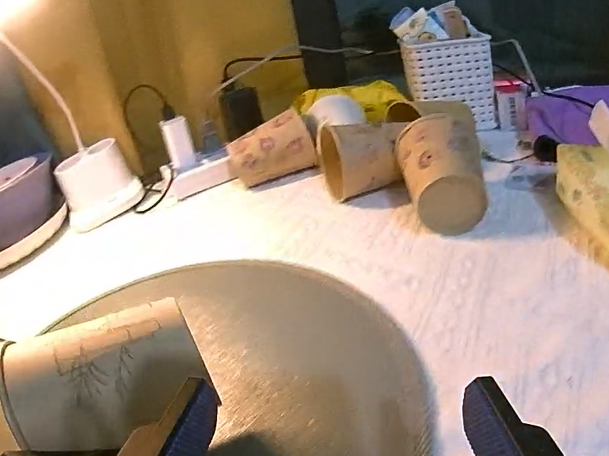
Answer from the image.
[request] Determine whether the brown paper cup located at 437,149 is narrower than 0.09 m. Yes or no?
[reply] yes
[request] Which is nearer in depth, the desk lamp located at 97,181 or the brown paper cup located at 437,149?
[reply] Looks like the brown paper cup.
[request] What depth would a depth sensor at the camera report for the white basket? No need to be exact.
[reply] I'd estimate 0.44 m.
